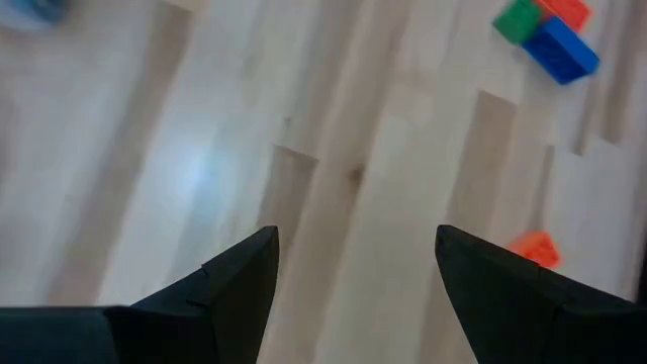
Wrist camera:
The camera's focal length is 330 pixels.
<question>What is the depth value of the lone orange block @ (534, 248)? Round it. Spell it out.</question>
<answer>thirty centimetres</answer>
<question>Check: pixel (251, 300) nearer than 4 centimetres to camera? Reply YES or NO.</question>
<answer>NO</answer>
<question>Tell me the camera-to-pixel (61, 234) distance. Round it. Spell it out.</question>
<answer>twenty-four centimetres</answer>
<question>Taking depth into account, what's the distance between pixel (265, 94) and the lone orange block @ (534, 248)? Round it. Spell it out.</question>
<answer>twenty-eight centimetres</answer>
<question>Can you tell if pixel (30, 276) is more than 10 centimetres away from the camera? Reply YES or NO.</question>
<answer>YES</answer>
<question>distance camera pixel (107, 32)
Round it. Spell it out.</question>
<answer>twenty-six centimetres</answer>
